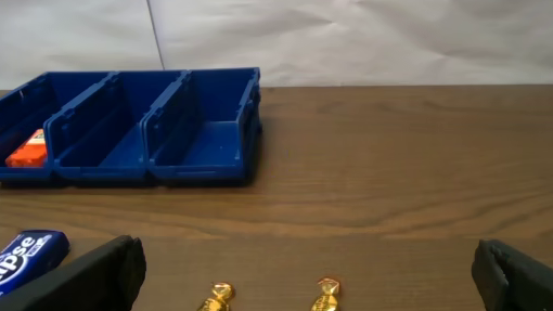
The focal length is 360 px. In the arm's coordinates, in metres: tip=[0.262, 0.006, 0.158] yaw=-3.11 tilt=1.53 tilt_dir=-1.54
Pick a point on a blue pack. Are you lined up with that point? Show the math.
Blue pack: at (36, 251)
Spot straight below the gripper: below the image
Error right in the image ≈ -0.229 m
Error up in the image ≈ 0.121 m
Image right, in the arm's axes = (cos(yaw), sin(yaw)) = (cos(-3.11), sin(-3.11)) = (-1.000, -0.032)
Image up, in the arm's axes = (-sin(yaw), cos(yaw)) = (0.032, -1.000)
Move = error right × image right + error up × image up = -0.229 × (-1.000, -0.032) + 0.121 × (0.032, -1.000) = (0.233, -0.114) m
Goal = tip + move = (0.262, 0.006) + (0.233, -0.114) = (0.495, -0.108) m
Length of the move = √(0.233² + (-0.114)²) = 0.259 m
Lined up (within 0.02 m)? 0.259 ≥ 0.02, so no
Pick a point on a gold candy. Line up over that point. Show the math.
Gold candy: at (325, 308)
Spot straight below the gripper: below the image
Error right in the image ≈ 0.003 m
Error up in the image ≈ 0.088 m
Image right, in the arm's axes = (cos(yaw), sin(yaw)) = (cos(-3.11), sin(-3.11)) = (-1.000, -0.032)
Image up, in the arm's axes = (-sin(yaw), cos(yaw)) = (0.032, -1.000)
Move = error right × image right + error up × image up = 0.003 × (-1.000, -0.032) + 0.088 × (0.032, -1.000) = (0.000, -0.088) m
Goal = tip + move = (0.262, 0.006) + (0.000, -0.088) = (0.262, -0.082) m
Length of the move = √(0.000² + (-0.088)²) = 0.088 m
Lined up already (within 0.02 m)? 0.088 ≥ 0.02, so no
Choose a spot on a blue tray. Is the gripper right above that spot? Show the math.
Blue tray: at (101, 105)
Spot straight below the gripper: below the image
Error right in the image ≈ -0.269 m
Error up in the image ≈ 0.317 m
Image right, in the arm's axes = (cos(yaw), sin(yaw)) = (cos(-3.11), sin(-3.11)) = (-1.000, -0.032)
Image up, in the arm's axes = (-sin(yaw), cos(yaw)) = (0.032, -1.000)
Move = error right × image right + error up × image up = -0.269 × (-1.000, -0.032) + 0.317 × (0.032, -1.000) = (0.279, -0.308) m
Goal = tip + move = (0.262, 0.006) + (0.279, -0.308) = (0.541, -0.302) m
Length of the move = √(0.279² + (-0.308)²) = 0.416 m
Lined up (within 0.02 m)? 0.416 ≥ 0.02, so no
